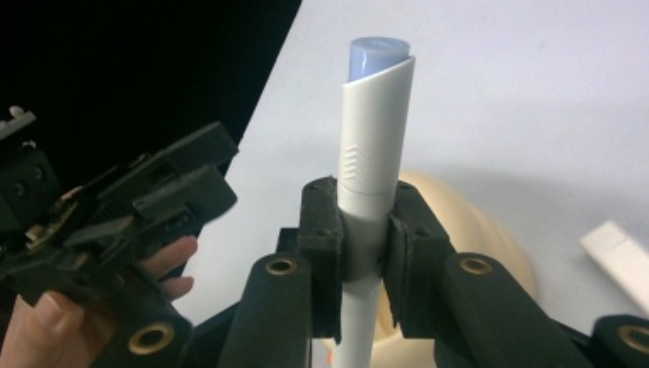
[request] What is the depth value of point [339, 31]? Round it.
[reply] 45 cm.
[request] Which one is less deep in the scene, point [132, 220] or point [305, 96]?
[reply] Point [132, 220].
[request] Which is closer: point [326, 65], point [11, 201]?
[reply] Point [11, 201].
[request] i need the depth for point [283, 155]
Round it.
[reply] 44 cm.
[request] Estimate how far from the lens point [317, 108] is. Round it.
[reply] 43 cm.
